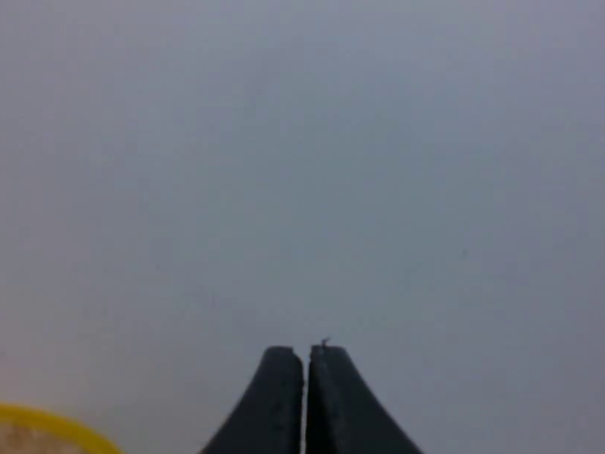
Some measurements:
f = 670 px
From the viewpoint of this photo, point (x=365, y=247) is 23 in away.
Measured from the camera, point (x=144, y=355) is 24 in away.
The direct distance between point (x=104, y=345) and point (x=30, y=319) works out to 3 in.
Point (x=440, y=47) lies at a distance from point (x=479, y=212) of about 6 in.
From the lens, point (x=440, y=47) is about 21 in away.
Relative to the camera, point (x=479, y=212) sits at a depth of 23 in.
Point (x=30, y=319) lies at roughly 23 in from the camera.
